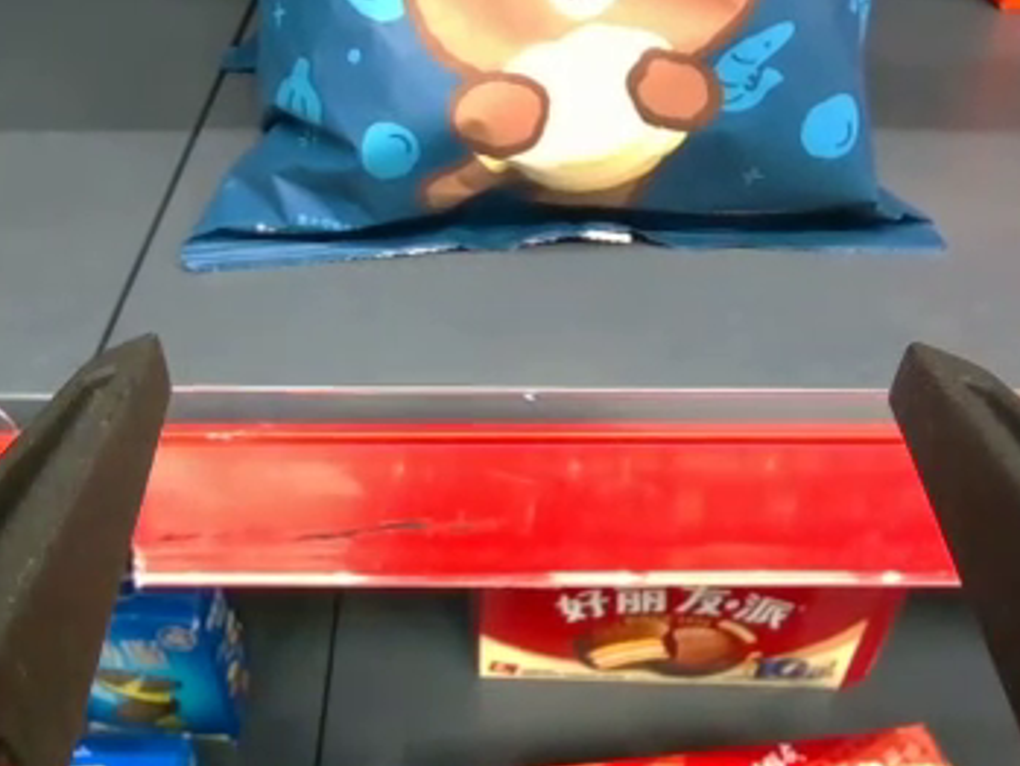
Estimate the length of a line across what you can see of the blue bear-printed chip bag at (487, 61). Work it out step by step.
Actual size ≈ 16.0 cm
Edge pixels: (259, 70), (861, 47)
Apparent size = √((861 - 259)² + (70 - 47)²) = 602 px
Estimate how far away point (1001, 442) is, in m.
0.103
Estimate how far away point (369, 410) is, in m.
0.229
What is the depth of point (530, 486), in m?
0.224
